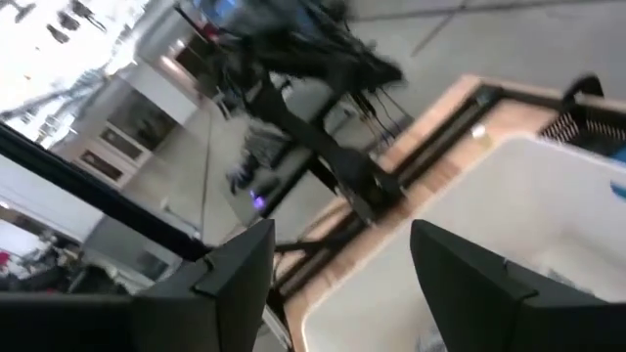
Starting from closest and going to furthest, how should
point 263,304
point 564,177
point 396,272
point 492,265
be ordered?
point 492,265
point 263,304
point 564,177
point 396,272

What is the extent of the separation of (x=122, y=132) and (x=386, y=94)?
399.1cm

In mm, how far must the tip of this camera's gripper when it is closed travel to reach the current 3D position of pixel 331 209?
803

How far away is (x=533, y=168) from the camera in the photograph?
0.38 meters

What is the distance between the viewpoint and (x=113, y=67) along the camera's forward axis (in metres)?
4.51

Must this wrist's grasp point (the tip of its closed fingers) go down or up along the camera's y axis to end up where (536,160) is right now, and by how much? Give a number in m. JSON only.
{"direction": "up", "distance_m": 0.038}

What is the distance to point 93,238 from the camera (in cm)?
214.0

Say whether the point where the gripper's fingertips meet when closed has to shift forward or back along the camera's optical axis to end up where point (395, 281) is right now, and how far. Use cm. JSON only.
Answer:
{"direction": "forward", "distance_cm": 31.6}

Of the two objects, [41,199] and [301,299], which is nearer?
[301,299]

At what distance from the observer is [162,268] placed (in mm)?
2413

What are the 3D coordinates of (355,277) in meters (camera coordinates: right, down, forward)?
(0.056, 0.131, 0.417)

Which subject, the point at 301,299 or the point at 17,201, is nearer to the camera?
the point at 301,299

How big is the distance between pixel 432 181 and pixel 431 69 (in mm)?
2354

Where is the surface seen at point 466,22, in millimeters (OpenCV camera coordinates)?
(1409, -1428, 2885)

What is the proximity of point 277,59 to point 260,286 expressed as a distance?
434 millimetres

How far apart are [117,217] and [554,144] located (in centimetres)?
68.7

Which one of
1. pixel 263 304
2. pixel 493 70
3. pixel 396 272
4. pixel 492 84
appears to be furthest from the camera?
pixel 493 70

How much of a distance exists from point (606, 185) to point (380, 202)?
18.27 inches

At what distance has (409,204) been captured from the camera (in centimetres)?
72.2

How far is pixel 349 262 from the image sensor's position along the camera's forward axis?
737mm

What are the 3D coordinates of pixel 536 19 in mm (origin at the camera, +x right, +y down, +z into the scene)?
(1627, -1152, 2279)

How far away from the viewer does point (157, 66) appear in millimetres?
4725

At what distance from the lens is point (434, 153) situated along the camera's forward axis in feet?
2.46

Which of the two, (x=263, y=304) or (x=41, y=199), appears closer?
(x=263, y=304)

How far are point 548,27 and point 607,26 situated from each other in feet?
1.20

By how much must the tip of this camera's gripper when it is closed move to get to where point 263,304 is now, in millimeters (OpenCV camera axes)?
(-25, 19, -16)

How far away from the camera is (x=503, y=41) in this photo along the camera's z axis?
7.743 feet
